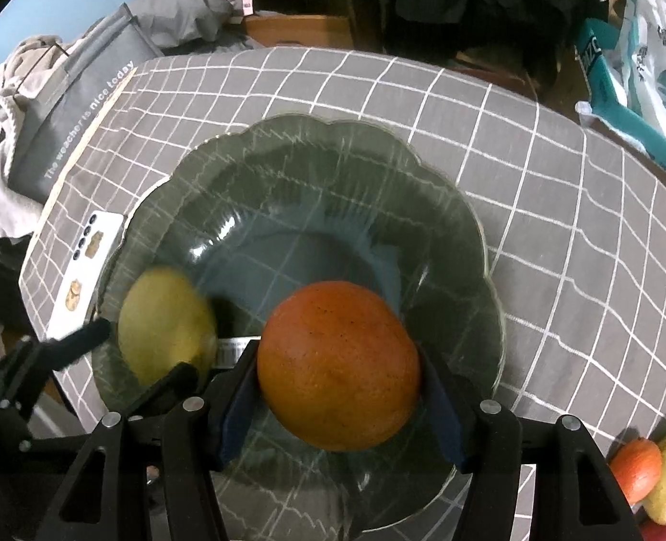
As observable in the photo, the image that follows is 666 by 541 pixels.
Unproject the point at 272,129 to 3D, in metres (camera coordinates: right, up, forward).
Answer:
(-0.040, 0.091, 0.174)

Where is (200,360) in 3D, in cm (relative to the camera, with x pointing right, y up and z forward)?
(-7.7, -5.2, 15.3)

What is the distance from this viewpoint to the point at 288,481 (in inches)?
5.75

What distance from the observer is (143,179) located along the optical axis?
0.26 metres

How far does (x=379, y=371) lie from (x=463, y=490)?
0.09 meters

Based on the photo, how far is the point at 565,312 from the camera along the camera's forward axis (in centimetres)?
12.1

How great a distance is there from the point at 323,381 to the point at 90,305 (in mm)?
264

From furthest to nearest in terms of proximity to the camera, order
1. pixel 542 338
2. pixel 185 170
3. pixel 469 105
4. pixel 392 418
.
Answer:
pixel 185 170 → pixel 469 105 → pixel 542 338 → pixel 392 418

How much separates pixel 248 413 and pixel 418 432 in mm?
92

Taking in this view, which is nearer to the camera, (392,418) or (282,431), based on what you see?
(392,418)

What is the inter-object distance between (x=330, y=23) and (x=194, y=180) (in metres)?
0.58

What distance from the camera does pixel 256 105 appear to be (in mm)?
228

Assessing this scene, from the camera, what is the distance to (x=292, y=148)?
0.18 meters

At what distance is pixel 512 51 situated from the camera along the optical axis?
1.483 feet

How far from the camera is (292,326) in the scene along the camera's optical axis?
0.09 m

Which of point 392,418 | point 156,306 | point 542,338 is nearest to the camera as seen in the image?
point 392,418

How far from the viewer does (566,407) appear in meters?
0.11

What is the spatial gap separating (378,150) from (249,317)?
12.8 centimetres

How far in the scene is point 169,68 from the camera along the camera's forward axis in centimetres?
27.7

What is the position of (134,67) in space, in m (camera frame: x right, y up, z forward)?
(-0.325, 0.329, 0.312)

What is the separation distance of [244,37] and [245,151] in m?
0.73

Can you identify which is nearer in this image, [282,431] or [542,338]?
[542,338]

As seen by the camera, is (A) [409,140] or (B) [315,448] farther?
(A) [409,140]
